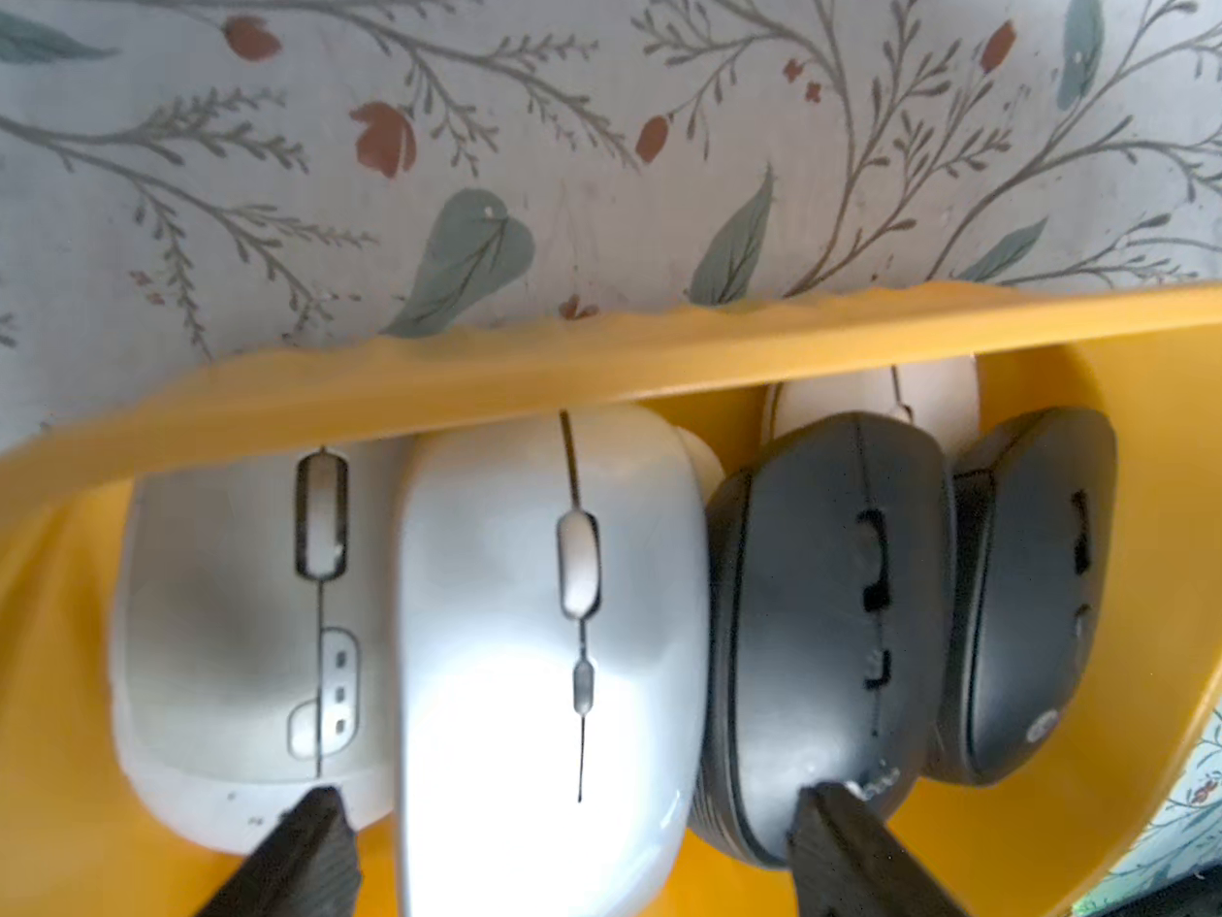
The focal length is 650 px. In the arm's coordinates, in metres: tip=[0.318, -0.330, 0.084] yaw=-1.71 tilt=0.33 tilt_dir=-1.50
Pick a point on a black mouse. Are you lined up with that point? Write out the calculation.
Black mouse: at (1037, 478)
Where the gripper would land: (553, 785)
Offset right in the picture ≈ 0.106 m
Offset up in the picture ≈ 0.026 m
Picture right, in the arm's axes = (cos(yaw), sin(yaw)) = (cos(-1.71), sin(-1.71)) = (-0.139, -0.990)
Picture up, in the arm's axes = (-sin(yaw), cos(yaw)) = (0.990, -0.139)
Move = offset right × picture right + offset up × picture up = 0.106 × (-0.139, -0.990) + 0.026 × (0.990, -0.139) = (0.011, -0.109) m
Target = tip + move = (0.318, -0.330) + (0.011, -0.109) = (0.329, -0.439) m
Distance to move = √(0.011² + (-0.109)²) = 0.110 m
Lined up (within 0.02 m)? 0.110 ≥ 0.02, so no
